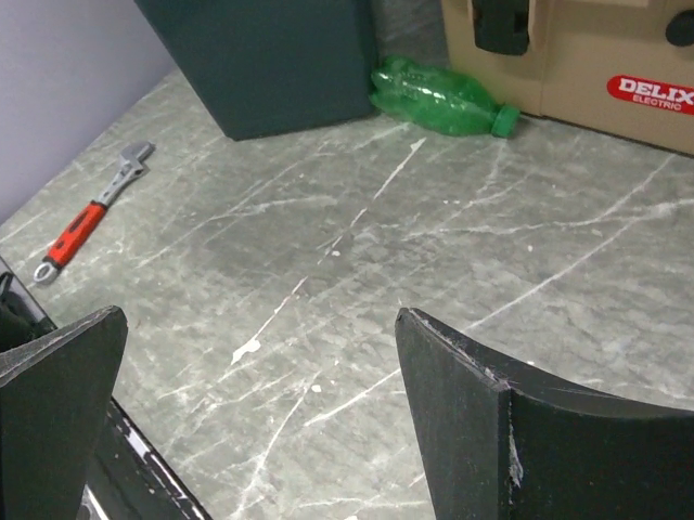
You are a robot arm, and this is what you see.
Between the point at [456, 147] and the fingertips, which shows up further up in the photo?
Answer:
the point at [456, 147]
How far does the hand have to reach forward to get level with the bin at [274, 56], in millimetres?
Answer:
422
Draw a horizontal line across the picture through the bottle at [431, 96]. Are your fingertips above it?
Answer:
no
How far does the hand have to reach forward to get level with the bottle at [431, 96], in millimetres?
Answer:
377
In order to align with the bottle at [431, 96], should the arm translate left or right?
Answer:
right
